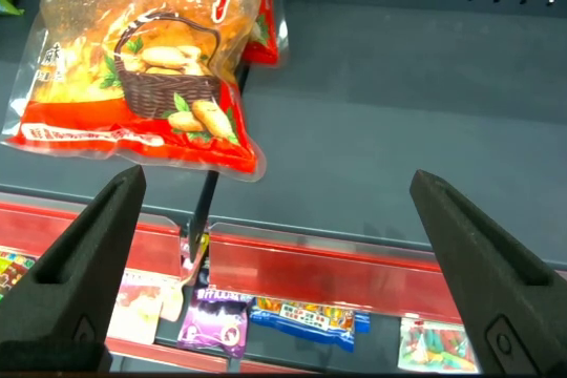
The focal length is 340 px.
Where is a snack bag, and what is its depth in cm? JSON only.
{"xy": [127, 69], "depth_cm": 20.1}
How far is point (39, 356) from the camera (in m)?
0.061
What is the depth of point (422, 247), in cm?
19.3
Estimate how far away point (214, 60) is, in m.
0.214
